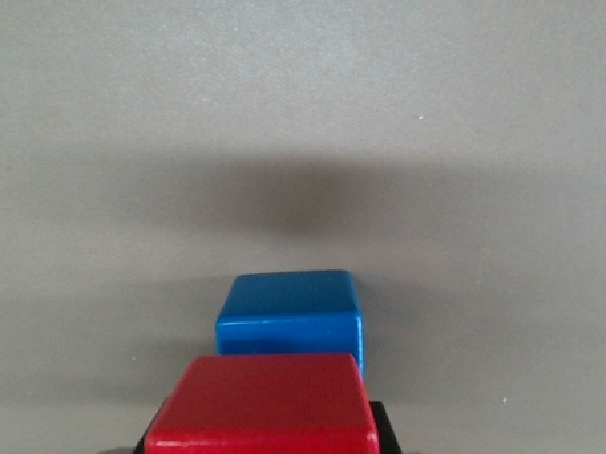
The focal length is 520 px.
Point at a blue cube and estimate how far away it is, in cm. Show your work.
Position in the image: (302, 311)
Edges: (217, 321), (360, 321)
Apparent size = 360 - 217 = 143 px
Physical size ≈ 4.8 cm
Depth = focal length × physical size / apparent size = 520 × 4.8 / 143 = 17.5 cm
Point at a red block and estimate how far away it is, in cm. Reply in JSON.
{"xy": [263, 450], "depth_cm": 11.2}
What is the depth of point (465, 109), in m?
0.202
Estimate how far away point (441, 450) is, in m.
0.239
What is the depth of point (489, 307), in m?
0.222
